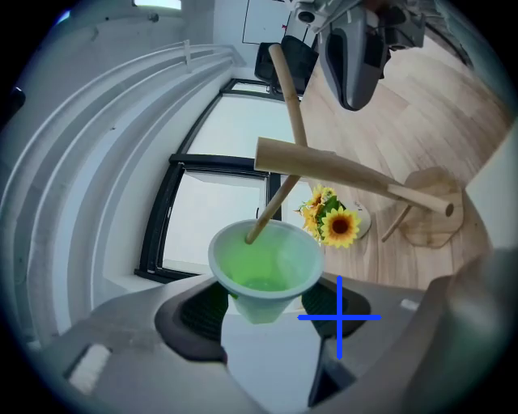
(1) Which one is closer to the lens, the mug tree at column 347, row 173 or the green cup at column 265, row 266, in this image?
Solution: the mug tree
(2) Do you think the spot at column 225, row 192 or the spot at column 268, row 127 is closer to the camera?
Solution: the spot at column 225, row 192
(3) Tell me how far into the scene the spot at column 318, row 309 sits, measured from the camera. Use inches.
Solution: 3 inches
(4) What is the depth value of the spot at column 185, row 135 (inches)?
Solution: 38 inches
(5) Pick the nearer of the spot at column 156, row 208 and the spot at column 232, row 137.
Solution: the spot at column 156, row 208
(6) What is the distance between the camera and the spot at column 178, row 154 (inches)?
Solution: 34 inches
